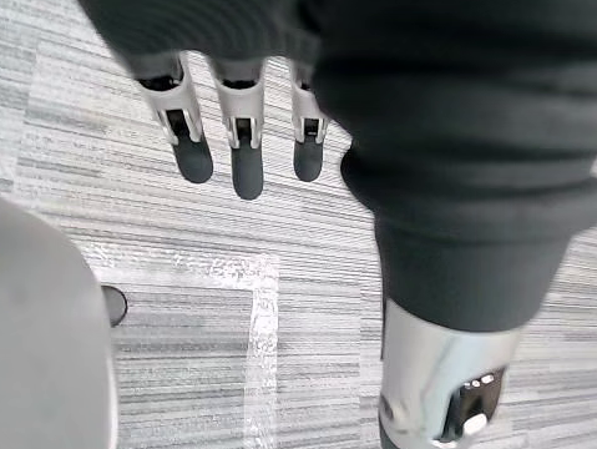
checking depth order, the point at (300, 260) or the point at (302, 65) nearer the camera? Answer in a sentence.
The point at (302, 65) is closest.
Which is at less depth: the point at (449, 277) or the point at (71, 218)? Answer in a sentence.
The point at (449, 277) sits closer.
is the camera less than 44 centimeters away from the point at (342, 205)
No.
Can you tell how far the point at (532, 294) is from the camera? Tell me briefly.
Looks like 6.5 centimeters.
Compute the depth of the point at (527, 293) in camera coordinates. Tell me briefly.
About 6.4 centimeters from the camera.
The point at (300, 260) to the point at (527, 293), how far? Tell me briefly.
Looks like 59.0 centimeters.
